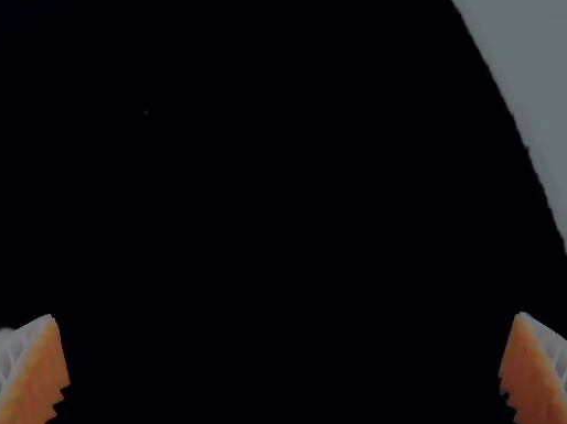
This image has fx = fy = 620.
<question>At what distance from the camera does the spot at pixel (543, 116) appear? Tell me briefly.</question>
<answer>Looks like 43.9 centimetres.</answer>
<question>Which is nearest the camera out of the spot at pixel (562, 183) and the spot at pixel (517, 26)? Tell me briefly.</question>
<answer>the spot at pixel (562, 183)</answer>
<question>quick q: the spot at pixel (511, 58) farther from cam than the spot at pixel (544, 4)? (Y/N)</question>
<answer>N</answer>
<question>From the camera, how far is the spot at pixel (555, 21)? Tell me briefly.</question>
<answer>Maybe 54.2 centimetres.</answer>
